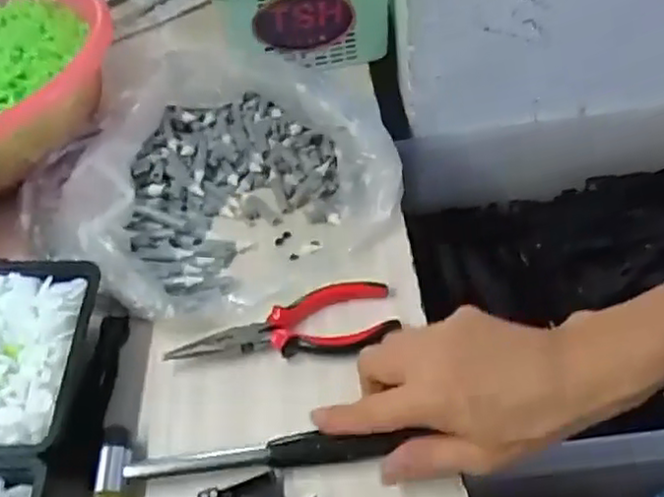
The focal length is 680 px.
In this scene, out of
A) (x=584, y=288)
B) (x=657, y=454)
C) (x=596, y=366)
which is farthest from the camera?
(x=584, y=288)

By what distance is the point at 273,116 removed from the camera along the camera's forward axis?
0.642 m

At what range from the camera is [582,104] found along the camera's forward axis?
0.725 meters

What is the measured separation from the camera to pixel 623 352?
36.3 centimetres

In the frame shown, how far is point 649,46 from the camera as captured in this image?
2.286 feet

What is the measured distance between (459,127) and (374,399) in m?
0.398

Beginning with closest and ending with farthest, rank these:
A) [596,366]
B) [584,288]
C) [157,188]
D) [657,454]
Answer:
[596,366] < [657,454] < [157,188] < [584,288]

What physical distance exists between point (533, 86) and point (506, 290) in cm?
21.5

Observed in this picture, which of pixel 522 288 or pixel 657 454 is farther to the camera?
pixel 522 288

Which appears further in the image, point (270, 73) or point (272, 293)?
point (270, 73)

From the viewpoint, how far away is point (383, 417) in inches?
15.68

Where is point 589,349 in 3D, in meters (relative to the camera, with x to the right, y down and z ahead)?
(0.135, 0.053, 0.365)

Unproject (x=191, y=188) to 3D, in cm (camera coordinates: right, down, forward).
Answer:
(-12.3, -5.3, 59.7)

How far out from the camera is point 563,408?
362mm

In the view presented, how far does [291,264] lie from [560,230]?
0.337 metres

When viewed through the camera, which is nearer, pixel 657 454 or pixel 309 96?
pixel 657 454

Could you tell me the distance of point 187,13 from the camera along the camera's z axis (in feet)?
2.706

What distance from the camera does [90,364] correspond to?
494 millimetres

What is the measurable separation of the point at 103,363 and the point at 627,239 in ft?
1.706

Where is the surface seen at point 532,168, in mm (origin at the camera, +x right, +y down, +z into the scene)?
(225, -90, 761)

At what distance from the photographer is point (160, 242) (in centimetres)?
55.3

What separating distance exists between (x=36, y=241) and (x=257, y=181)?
0.611ft

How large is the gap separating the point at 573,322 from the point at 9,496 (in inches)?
12.87
